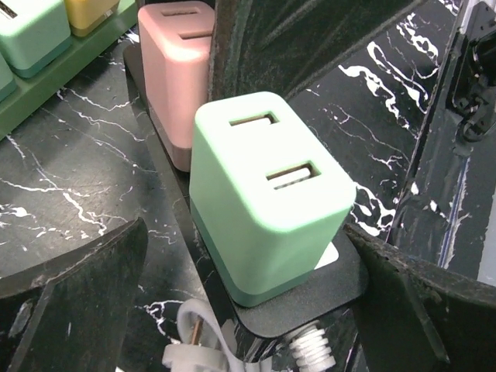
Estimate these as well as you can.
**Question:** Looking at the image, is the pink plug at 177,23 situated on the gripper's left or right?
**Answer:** left

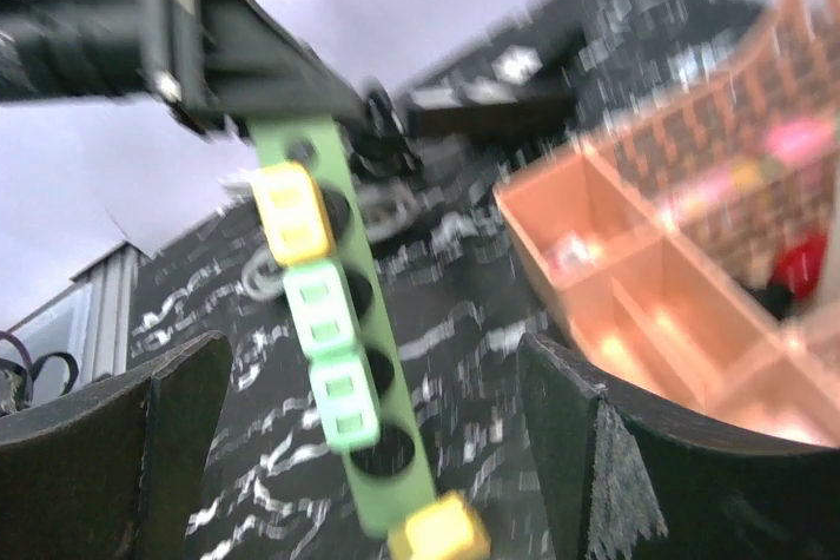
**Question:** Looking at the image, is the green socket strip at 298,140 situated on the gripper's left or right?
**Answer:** left

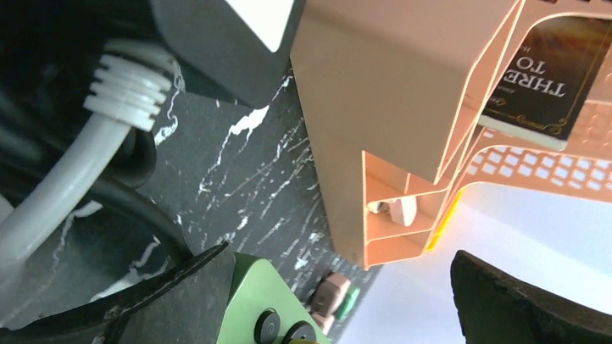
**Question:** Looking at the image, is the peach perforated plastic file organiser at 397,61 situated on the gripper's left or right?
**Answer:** right

